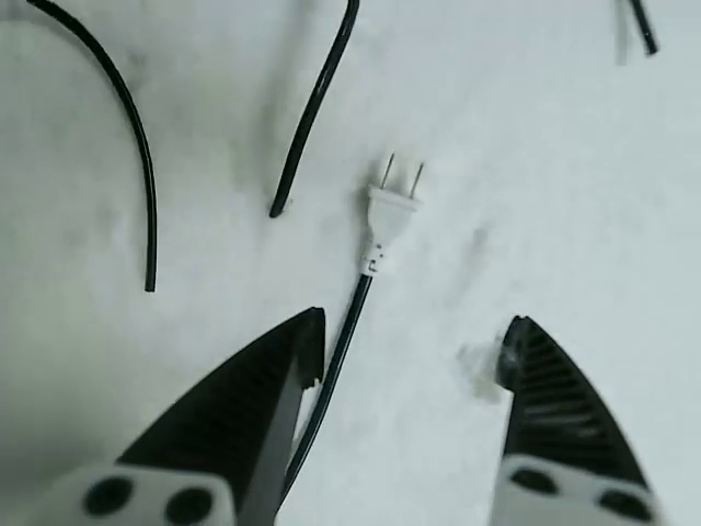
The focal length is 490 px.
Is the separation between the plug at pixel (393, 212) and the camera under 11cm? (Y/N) N
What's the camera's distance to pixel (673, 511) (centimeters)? about 24.7cm
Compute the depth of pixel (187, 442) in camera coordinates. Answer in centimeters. about 8.7cm
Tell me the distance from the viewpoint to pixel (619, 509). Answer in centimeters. about 7.2cm
